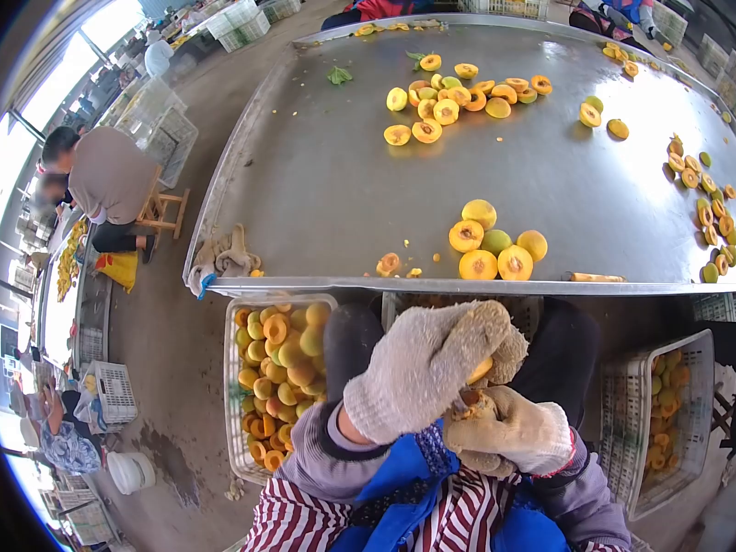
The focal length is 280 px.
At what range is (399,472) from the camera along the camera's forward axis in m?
0.322

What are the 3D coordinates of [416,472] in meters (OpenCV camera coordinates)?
(0.060, 0.270, 0.314)

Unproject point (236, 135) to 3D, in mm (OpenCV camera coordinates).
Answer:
(-421, -433, 737)

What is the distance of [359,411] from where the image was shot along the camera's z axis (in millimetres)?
176

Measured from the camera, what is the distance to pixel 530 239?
435 millimetres

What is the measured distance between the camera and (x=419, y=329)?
0.167 meters

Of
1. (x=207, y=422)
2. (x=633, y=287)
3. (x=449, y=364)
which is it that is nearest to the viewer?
(x=449, y=364)

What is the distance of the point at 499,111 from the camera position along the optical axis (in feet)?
1.774

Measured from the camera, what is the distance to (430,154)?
1.894ft

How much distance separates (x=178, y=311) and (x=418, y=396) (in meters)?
1.425

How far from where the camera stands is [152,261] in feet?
4.492

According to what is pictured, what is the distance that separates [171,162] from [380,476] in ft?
7.355

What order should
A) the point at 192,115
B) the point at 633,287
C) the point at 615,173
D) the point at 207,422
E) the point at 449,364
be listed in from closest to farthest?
1. the point at 449,364
2. the point at 633,287
3. the point at 615,173
4. the point at 207,422
5. the point at 192,115

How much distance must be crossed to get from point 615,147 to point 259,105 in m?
1.101

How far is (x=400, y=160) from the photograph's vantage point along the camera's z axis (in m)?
0.592

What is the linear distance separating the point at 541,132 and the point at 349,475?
0.740 meters

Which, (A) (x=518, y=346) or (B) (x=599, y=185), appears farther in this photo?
(B) (x=599, y=185)

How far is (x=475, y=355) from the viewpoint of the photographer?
0.149 m

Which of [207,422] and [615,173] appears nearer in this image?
[615,173]

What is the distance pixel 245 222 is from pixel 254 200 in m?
0.061

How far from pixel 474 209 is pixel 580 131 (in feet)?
1.353

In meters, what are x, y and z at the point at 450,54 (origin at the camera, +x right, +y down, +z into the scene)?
(0.241, -0.716, 0.672)

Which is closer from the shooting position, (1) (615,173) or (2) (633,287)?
(2) (633,287)
